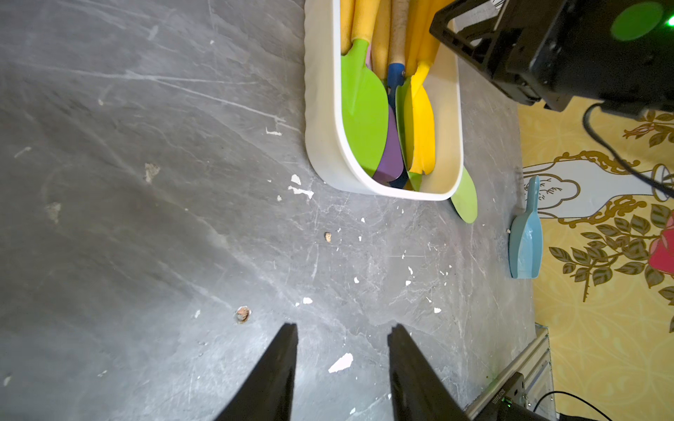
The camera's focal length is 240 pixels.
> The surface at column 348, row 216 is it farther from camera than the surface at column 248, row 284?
yes
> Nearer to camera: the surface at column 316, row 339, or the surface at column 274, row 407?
the surface at column 274, row 407
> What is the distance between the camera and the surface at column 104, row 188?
12.8 cm
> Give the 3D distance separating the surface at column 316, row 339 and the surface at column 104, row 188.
17.4 cm
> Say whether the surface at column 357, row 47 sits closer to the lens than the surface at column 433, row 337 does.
yes
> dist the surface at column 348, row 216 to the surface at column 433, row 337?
19.5 cm
